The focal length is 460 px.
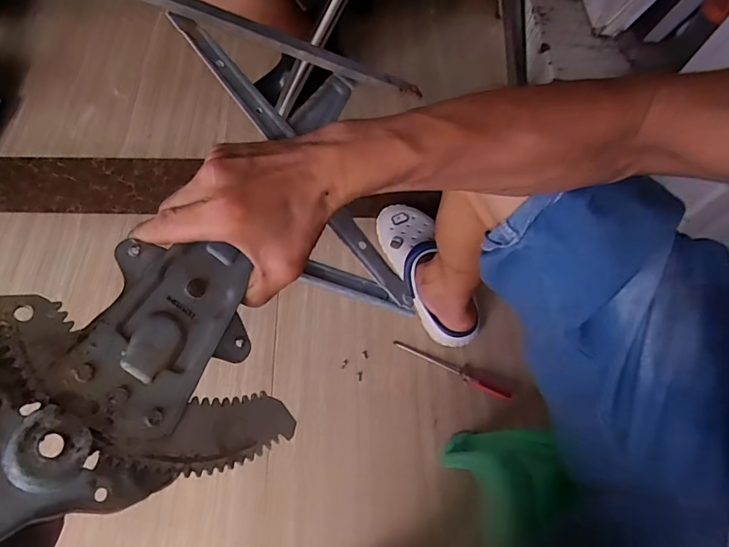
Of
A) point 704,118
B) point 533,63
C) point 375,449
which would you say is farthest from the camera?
point 533,63

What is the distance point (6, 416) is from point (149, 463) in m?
0.070

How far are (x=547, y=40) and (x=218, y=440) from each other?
3.862 ft

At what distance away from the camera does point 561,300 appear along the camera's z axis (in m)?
0.447

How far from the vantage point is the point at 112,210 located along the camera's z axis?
2.956ft

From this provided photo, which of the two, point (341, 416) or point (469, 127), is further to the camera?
point (341, 416)

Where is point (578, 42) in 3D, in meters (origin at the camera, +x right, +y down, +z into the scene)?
(0.479, -0.534, 1.120)

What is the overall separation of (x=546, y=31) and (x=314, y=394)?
3.248ft

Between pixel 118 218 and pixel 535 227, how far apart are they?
80.1cm

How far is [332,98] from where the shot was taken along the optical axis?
0.453 meters

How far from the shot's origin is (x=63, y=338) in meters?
0.220

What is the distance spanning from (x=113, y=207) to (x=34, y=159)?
0.788 ft

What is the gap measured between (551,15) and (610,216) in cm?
97.9

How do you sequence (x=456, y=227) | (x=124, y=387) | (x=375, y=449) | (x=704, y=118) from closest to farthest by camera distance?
(x=124, y=387)
(x=704, y=118)
(x=456, y=227)
(x=375, y=449)

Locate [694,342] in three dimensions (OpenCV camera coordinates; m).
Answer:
(0.262, 0.054, 0.429)

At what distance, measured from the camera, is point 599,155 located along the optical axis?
353 mm

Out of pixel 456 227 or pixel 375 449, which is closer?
pixel 456 227

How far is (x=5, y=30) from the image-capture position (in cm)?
115.4

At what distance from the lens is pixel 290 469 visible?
75.9cm

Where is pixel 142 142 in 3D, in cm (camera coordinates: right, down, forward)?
(-52.1, -30.8, 99.7)

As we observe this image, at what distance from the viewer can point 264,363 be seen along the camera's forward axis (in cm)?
78.7

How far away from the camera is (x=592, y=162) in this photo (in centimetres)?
35.6
